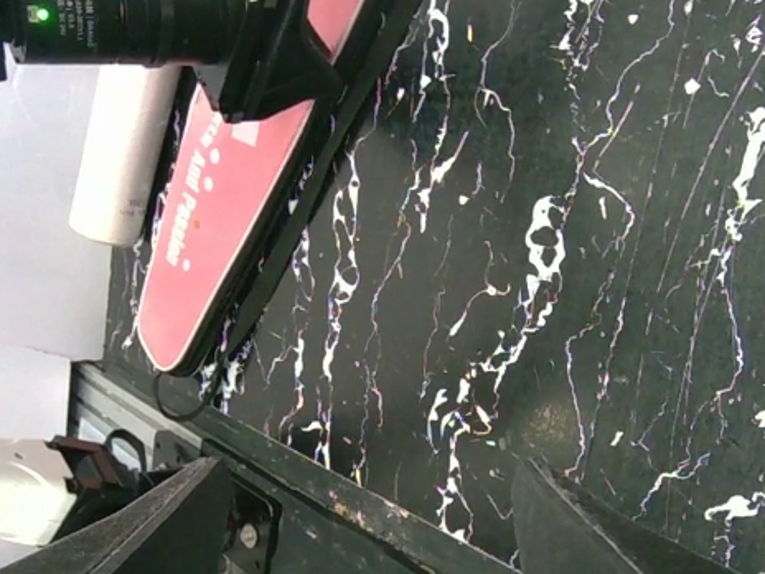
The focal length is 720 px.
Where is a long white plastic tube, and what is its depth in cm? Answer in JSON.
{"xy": [136, 91], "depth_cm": 65.0}
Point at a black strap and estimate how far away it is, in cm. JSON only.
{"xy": [271, 274], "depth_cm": 55.4}
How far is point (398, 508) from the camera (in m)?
0.465
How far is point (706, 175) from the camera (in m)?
0.316
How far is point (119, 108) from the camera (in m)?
0.657
